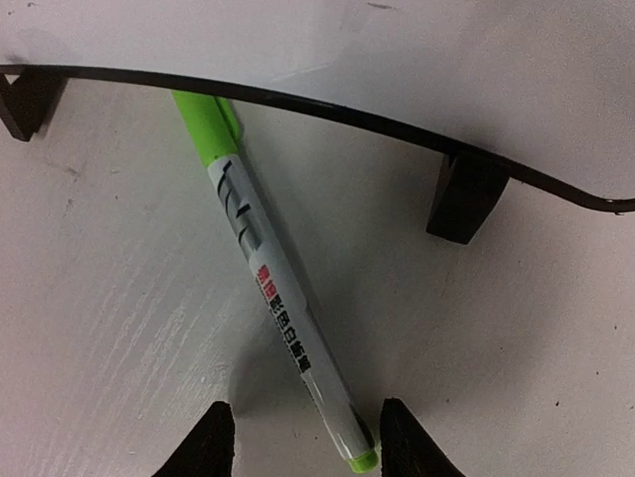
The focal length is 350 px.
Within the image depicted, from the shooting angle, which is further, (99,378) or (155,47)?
(99,378)

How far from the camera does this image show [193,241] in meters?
0.102

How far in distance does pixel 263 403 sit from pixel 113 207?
81 mm

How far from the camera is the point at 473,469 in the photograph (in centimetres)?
9.5

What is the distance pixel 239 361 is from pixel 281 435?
0.028 m

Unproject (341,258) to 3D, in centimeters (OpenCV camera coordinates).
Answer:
(0.7, 0.6, 10.1)

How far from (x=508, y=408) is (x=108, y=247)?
0.478 ft

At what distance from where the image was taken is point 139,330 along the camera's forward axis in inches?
3.96

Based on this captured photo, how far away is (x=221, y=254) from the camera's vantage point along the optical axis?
0.102 meters

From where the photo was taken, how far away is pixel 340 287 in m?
0.100

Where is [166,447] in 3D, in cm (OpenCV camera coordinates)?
(-5.2, 7.2, 9.8)

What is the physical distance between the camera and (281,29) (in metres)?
0.064

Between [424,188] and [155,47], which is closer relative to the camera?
[155,47]

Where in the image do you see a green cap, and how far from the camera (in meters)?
(207, 128), 0.097 meters

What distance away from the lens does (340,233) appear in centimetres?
10.1

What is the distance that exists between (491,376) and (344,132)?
0.091m

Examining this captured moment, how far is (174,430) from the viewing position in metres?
0.098
